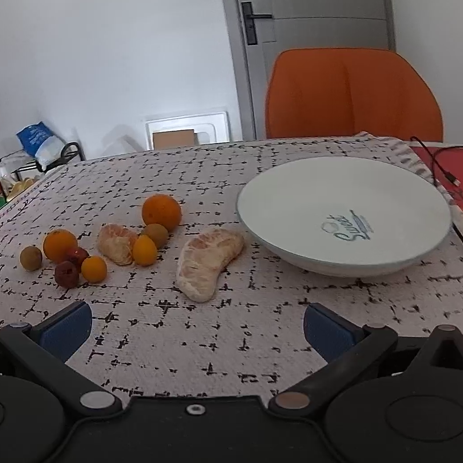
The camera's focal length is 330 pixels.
Dragging the white plate at (x=331, y=215) to the right in the image: away from the centre or toward the centre? -> away from the centre
If the white plate at (x=331, y=215) were slid sideways to the nearer side edge of the photo, which edge would it reach, right or left? -> right
